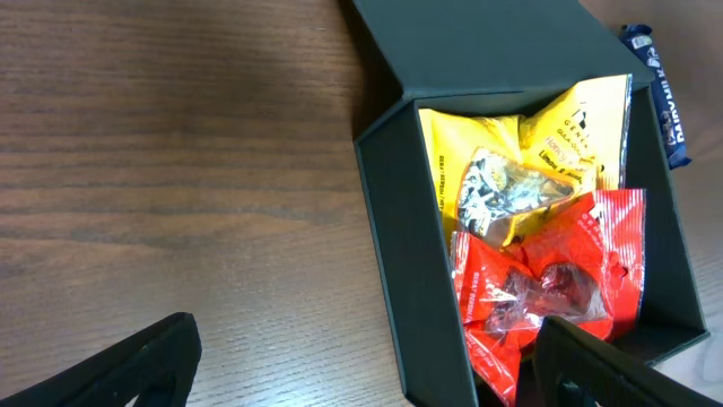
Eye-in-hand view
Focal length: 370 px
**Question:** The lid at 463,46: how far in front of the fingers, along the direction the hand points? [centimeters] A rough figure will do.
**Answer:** about 17 cm

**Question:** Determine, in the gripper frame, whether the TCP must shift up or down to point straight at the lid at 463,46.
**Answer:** up

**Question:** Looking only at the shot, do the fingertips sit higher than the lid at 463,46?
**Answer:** no

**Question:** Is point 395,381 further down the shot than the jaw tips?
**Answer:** yes

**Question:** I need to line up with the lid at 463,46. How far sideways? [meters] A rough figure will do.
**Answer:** right 0.06 m

